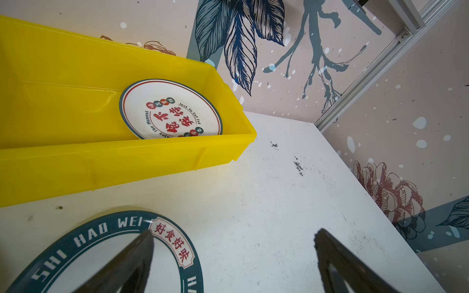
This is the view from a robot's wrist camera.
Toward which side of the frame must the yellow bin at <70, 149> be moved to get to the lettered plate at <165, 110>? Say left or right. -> right
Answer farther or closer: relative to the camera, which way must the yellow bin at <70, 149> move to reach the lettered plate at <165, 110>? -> farther
